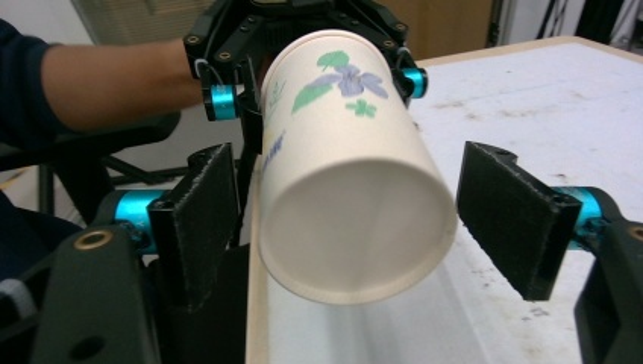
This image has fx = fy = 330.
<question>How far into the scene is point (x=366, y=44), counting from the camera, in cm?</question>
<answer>14.3</answer>
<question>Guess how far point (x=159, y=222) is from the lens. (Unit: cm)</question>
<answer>6.7</answer>
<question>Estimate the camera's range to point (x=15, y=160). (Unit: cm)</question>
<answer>38.8</answer>
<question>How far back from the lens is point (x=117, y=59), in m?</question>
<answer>0.313</answer>
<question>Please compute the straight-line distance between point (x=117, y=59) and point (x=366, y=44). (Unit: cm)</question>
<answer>27.9</answer>
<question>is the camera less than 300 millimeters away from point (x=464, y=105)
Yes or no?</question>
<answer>No</answer>
